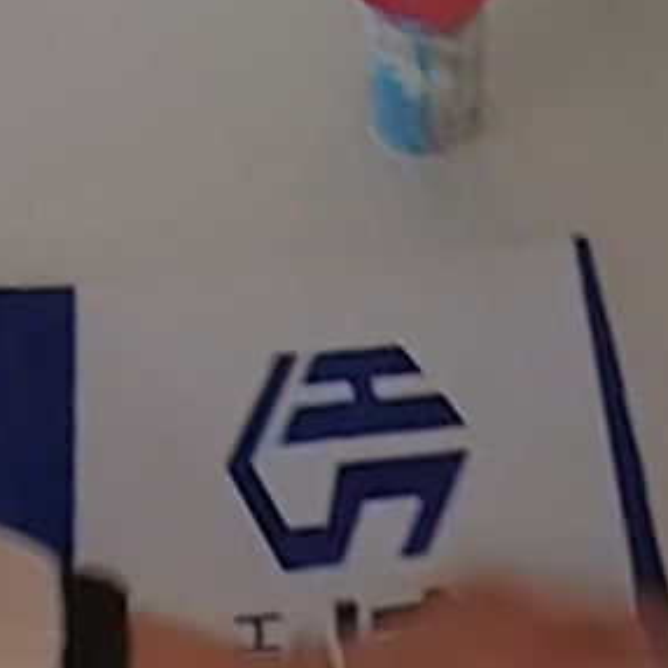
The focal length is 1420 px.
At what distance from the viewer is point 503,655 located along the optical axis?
47.8cm

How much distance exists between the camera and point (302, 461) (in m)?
0.581

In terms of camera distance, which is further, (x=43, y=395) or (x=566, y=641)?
(x=43, y=395)

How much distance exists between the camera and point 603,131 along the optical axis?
61.6cm

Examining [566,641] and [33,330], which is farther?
[33,330]

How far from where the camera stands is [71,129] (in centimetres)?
79.5

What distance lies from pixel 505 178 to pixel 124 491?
0.782 ft

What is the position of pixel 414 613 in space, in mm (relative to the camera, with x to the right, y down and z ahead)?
(30, 101, 527)

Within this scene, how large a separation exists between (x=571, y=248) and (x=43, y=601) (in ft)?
0.999

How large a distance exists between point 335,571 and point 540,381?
0.364 ft

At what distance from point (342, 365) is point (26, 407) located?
0.420 feet

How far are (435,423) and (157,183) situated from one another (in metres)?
0.317

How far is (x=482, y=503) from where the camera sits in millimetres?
559

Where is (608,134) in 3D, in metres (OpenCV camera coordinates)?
(0.121, -0.088, 0.616)

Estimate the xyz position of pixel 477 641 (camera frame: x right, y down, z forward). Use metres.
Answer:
(0.049, 0.103, 0.488)

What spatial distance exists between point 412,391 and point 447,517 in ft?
0.181

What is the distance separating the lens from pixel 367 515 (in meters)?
0.572

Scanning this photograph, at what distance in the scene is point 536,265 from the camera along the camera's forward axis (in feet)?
2.026

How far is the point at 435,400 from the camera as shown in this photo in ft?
1.924

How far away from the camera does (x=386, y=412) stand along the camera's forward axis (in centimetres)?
58.6
